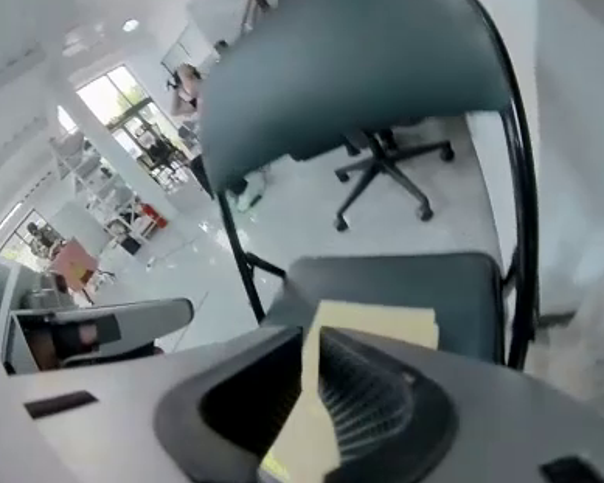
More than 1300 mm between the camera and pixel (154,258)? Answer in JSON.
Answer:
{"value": true}
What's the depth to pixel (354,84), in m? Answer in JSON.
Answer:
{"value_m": 0.189}
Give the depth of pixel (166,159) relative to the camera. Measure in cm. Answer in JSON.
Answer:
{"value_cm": 315.2}
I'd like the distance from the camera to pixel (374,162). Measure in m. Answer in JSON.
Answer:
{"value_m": 0.978}
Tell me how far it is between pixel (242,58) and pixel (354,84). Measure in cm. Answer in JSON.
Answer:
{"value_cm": 16.7}
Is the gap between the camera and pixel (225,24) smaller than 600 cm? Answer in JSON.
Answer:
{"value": true}
